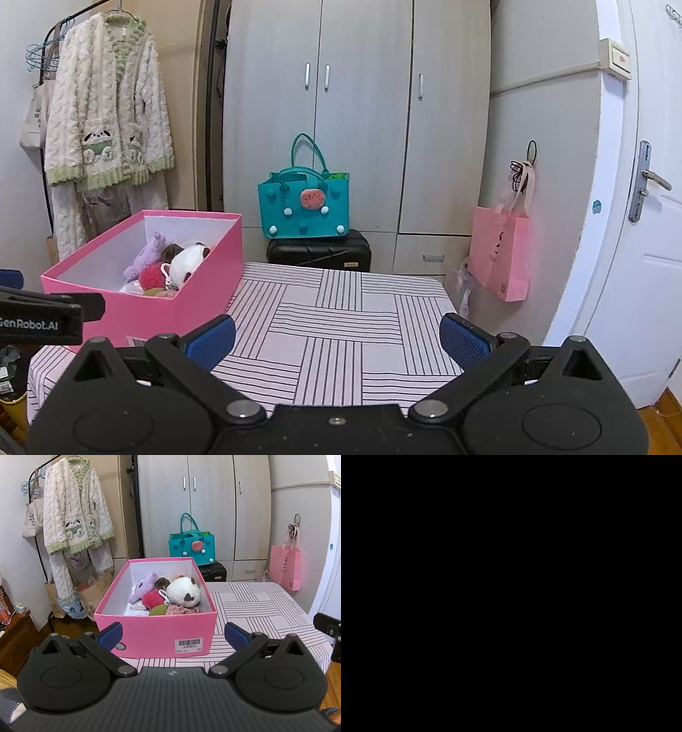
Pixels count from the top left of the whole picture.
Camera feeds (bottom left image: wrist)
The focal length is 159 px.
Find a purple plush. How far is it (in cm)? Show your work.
Location: (145, 587)
Opposite edges: (128, 598), (157, 577)
Size in pixels = sqrt((157 - 128)**2 + (598 - 577)**2) = 36 px
Physical size ~ 9.7 cm
Distance from the camera = focal length * physical size / size in pixels = 159 * 9.7 / 36 = 42.8 cm
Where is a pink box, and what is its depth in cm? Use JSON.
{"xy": [156, 631], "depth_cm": 25.1}
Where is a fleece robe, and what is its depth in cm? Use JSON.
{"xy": [75, 514], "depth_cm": 74.4}
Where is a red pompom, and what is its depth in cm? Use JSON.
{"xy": [152, 598], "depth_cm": 40.4}
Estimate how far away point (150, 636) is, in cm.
25.7
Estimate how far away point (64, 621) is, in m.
1.350
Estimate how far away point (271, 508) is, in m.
1.018
